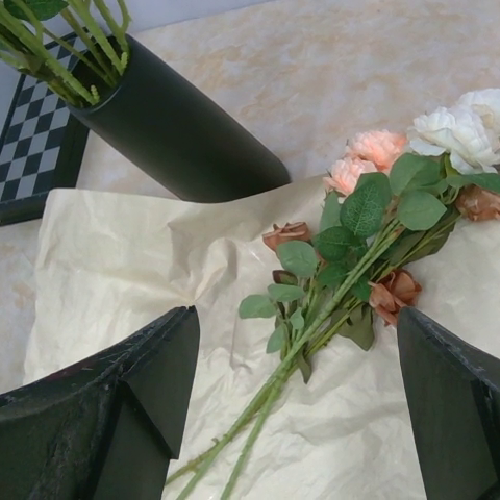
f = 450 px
If air were blown at the bouquet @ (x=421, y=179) from the outside inward toward the photo's middle, which way would the bouquet be pushed, right or left?
=> left
If you convert top-origin pixel y to y-up coordinates using y' = height - y, which has the larger y', the bouquet or the brown rose @ (x=396, y=291)?
=> the bouquet
